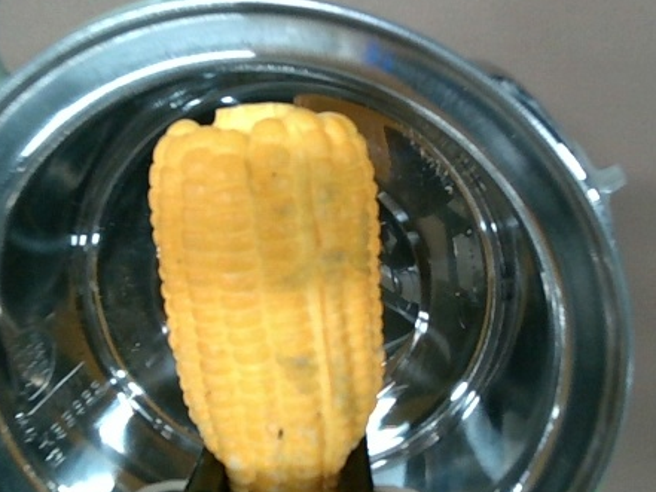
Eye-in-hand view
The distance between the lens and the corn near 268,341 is 12 cm.
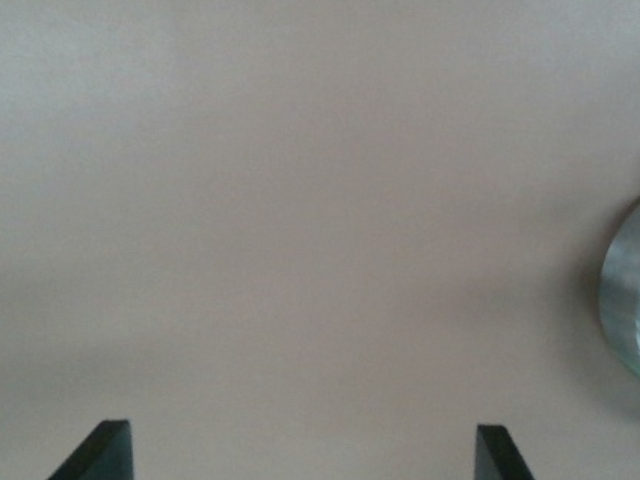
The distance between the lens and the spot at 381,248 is 54 cm.
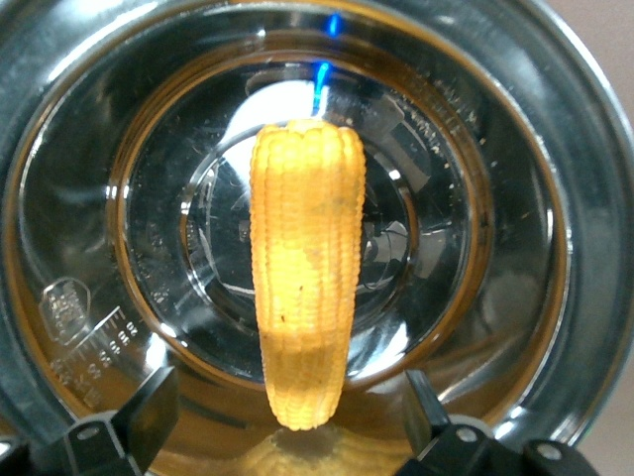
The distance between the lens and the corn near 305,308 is 17 cm.
